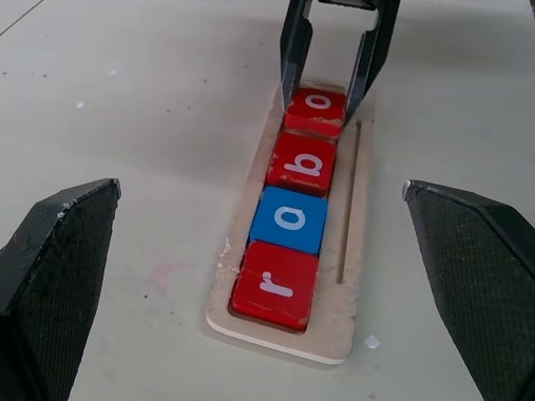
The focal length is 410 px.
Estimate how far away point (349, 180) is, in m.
0.207
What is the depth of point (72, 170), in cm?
21.4
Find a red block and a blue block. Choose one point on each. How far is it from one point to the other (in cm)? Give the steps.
Red block: at (278, 278), depth ≈ 16.8 cm
Blue block: at (289, 220), depth ≈ 18.6 cm
Difference in the image plane ≈ 2.3 cm
Depth difference = 18.6 - 16.8 = 1.8 cm
Distance = √(difference in the image plane² + depth difference²) = √(2.3² + 1.8²) = 2.9 cm
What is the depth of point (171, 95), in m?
0.254
